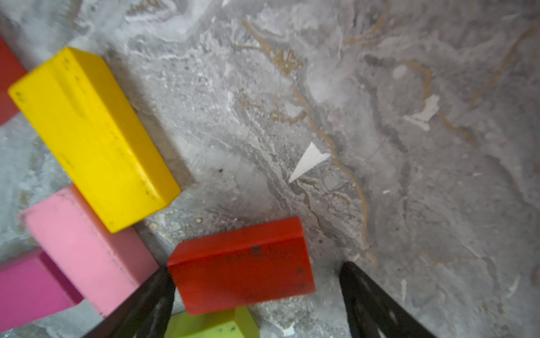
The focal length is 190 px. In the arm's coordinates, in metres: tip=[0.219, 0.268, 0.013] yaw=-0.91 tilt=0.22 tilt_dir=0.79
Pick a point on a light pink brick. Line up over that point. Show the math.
Light pink brick: pixel (84, 252)
Where the gripper would land: (260, 274)
Gap right in the picture ≈ -0.075 m
Gap up in the picture ≈ 0.019 m
Picture right, in the arm's axes = (cos(yaw), sin(yaw)) = (cos(-0.91), sin(-0.91)) = (0.614, -0.790)
Picture up, in the arm's axes = (-sin(yaw), cos(yaw)) = (0.790, 0.614)
Move = gap right · picture right + gap up · picture up = -0.075 · (0.614, -0.790) + 0.019 · (0.790, 0.614) = (-0.031, 0.071) m
Target = tip + move = (0.219, 0.268) + (-0.031, 0.071) = (0.188, 0.339) m
Length of the move = √((-0.031)² + 0.071²) = 0.077 m
Lined up already (within 0.02 m)? 0.077 ≥ 0.02, so no
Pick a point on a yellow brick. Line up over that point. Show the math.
Yellow brick: pixel (90, 137)
Where the gripper would land: (260, 274)
Gap right in the picture ≈ -0.061 m
Gap up in the picture ≈ 0.064 m
Picture right, in the arm's axes = (cos(yaw), sin(yaw)) = (cos(-0.91), sin(-0.91)) = (0.614, -0.790)
Picture up, in the arm's axes = (-sin(yaw), cos(yaw)) = (0.790, 0.614)
Move = gap right · picture right + gap up · picture up = -0.061 · (0.614, -0.790) + 0.064 · (0.790, 0.614) = (0.013, 0.087) m
Target = tip + move = (0.219, 0.268) + (0.013, 0.087) = (0.232, 0.355) m
Length of the move = √(0.013² + 0.087²) = 0.088 m
Lined up already (within 0.02 m)? 0.088 ≥ 0.02, so no
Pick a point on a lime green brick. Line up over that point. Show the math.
Lime green brick: pixel (210, 324)
Where the gripper would land: (260, 274)
Gap right in the picture ≈ -0.023 m
Gap up in the picture ≈ -0.019 m
Picture right, in the arm's axes = (cos(yaw), sin(yaw)) = (cos(-0.91), sin(-0.91)) = (0.614, -0.790)
Picture up, in the arm's axes = (-sin(yaw), cos(yaw)) = (0.790, 0.614)
Move = gap right · picture right + gap up · picture up = -0.023 · (0.614, -0.790) + (-0.019) · (0.790, 0.614) = (-0.029, 0.007) m
Target = tip + move = (0.219, 0.268) + (-0.029, 0.007) = (0.190, 0.275) m
Length of the move = √((-0.029)² + 0.007²) = 0.030 m
Lined up already (within 0.02 m)? 0.030 ≥ 0.02, so no
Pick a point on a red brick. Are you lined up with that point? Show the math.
Red brick: pixel (242, 263)
Where the gripper would land: (260, 274)
Gap right in the picture ≈ -0.007 m
Gap up in the picture ≈ 0.016 m
Picture right, in the arm's axes = (cos(yaw), sin(yaw)) = (cos(-0.91), sin(-0.91)) = (0.614, -0.790)
Picture up, in the arm's axes = (-sin(yaw), cos(yaw)) = (0.790, 0.614)
Move = gap right · picture right + gap up · picture up = -0.007 · (0.614, -0.790) + 0.016 · (0.790, 0.614) = (0.008, 0.015) m
Target = tip + move = (0.219, 0.268) + (0.008, 0.015) = (0.227, 0.283) m
Length of the move = √(0.008² + 0.015²) = 0.017 m
Lined up (within 0.02 m)? 0.017 < 0.02, so yes
